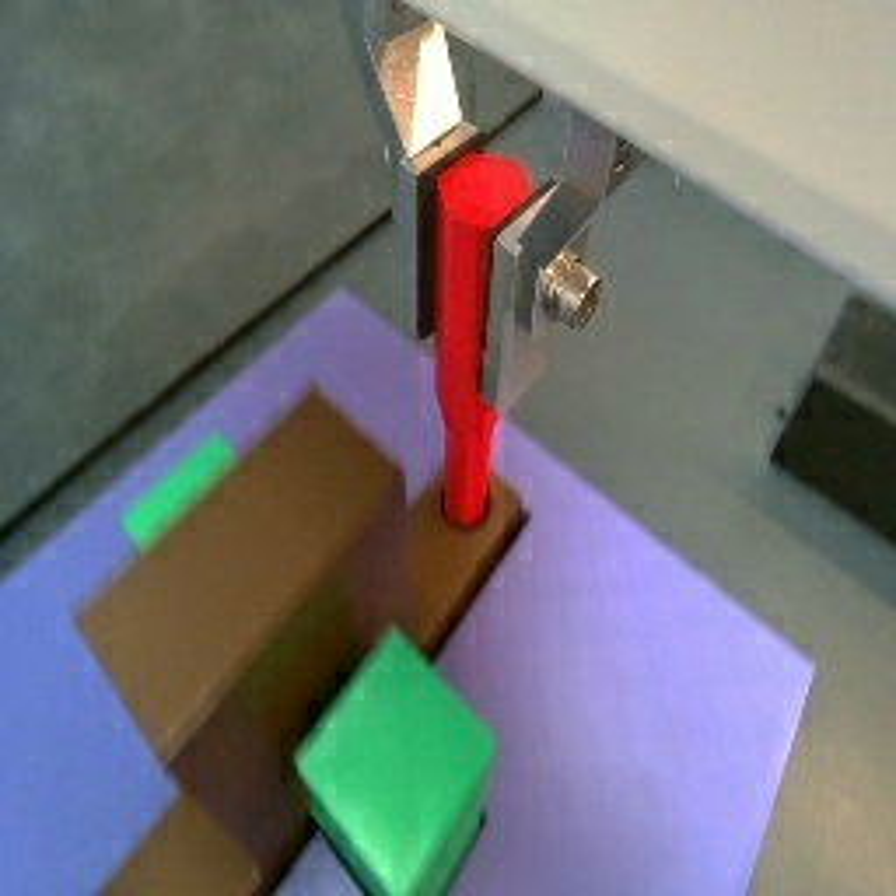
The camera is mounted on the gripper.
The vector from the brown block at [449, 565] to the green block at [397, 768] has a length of 0.080 m.
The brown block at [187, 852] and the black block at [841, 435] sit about 0.294 m from each other.
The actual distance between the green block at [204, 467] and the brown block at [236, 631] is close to 0.060 m.
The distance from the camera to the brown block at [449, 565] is 0.186 m.
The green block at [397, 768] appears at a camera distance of 0.110 m.
